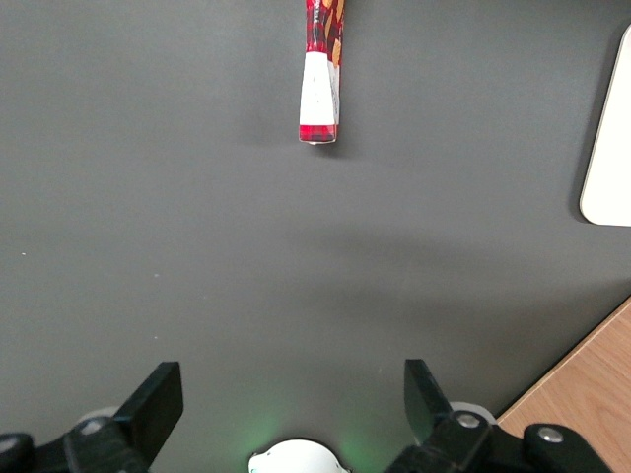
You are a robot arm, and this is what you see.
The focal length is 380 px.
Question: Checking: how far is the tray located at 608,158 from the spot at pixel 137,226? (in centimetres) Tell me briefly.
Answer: Roughly 66.9 centimeters in a straight line.

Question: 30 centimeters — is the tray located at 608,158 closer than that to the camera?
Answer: No

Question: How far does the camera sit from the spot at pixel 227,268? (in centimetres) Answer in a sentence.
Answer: It's roughly 58.7 centimeters from the lens.

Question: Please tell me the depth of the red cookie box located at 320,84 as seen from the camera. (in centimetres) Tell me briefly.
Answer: Depth: 40.4 centimeters.

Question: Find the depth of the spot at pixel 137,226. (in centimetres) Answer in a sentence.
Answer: It's 57.3 centimeters away.

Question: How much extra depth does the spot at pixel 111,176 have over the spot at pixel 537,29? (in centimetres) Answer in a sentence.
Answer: I'd say 7.9 centimeters.

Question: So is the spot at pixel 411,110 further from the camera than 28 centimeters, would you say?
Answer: Yes

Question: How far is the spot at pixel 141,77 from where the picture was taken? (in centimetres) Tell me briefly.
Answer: Roughly 50.9 centimeters from the viewpoint.

